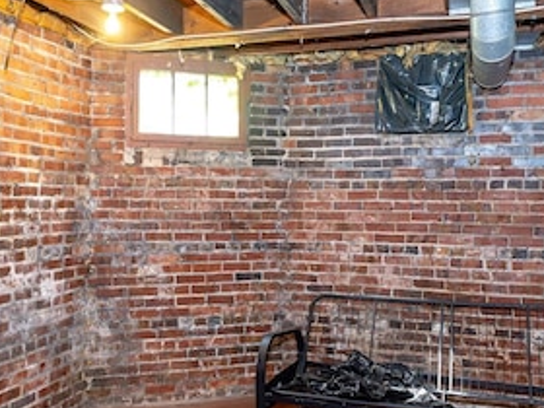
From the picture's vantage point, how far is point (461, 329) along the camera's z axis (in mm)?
3705

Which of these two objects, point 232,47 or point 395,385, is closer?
point 395,385

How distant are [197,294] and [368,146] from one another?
1.63 meters

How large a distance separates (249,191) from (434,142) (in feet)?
4.44

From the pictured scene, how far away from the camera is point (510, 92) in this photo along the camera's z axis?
367 centimetres

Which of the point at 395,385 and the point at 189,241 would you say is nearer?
the point at 395,385

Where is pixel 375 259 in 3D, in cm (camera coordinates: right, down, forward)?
(74, 40, 390)

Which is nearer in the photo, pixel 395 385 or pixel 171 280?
pixel 395 385

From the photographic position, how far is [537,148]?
142 inches

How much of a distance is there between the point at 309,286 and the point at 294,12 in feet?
6.31

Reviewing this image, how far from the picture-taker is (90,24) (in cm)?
342

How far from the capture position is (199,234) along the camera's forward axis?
12.8ft

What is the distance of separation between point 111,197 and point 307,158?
1.46 metres

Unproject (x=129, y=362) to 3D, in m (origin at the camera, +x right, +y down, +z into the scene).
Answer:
(-1.02, 1.13, 3.79)

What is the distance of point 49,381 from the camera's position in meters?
3.41

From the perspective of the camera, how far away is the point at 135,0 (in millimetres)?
3110

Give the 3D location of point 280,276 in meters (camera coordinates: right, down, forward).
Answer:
(0.06, 0.55, 4.07)

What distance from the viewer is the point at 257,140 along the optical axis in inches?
160

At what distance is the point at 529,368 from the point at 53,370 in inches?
119

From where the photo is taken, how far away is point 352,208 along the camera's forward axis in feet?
13.0

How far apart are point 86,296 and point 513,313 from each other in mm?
2897
